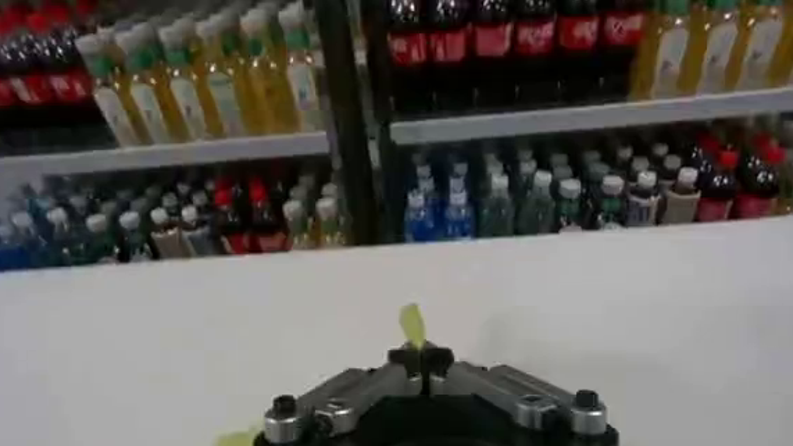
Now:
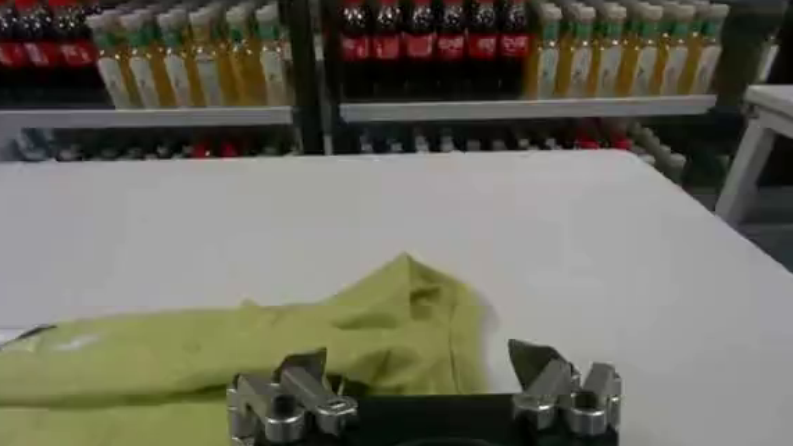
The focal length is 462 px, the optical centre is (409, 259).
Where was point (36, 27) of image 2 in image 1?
[21, 57]
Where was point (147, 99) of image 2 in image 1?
[156, 133]
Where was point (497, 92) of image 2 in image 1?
[597, 94]
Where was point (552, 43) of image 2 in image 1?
[678, 21]
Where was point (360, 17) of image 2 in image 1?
[413, 8]
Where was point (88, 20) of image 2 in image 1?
[78, 43]
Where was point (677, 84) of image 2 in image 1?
out of view
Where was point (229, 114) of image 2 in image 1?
[253, 146]
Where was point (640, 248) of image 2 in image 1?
out of view
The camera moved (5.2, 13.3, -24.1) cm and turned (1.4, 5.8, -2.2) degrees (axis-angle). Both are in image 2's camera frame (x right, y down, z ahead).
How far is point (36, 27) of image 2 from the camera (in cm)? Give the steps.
Same point in image 1: (21, 57)
Lens distortion: small
Corrected for the turn = (21, 57) rotated by (-1.4, -5.8, 2.2) degrees = (-52, 35)
Disparity in x = -52 − 36 = -88 px
Pixels from centre = -52 − 409 = -461 px
Depth = (focal length × move right − pixels from centre × move ahead) ÷ disparity = (462 × 5.2 − (-461) × (-24.1)) ÷ (-88) = (2402.4 − 11110.1) ÷ (-88) = -8707.7 ÷ (-88) = 99.0 cm
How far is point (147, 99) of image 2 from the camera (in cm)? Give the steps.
Same point in image 1: (156, 133)
Lens distortion: small
Corrected for the turn = (156, 133) rotated by (-1.4, -5.8, 2.2) degrees = (99, 126)
Disparity in x = 99 − 147 = -48 px
Pixels from centre = 99 − 409 = -310 px
Depth = (focal length × move right − pixels from centre × move ahead) ÷ disparity = (462 × 5.2 − (-310) × (-24.1)) ÷ (-48) = (2402.4 − 7471) ÷ (-48) = -5068.6 ÷ (-48) = 105.6 cm
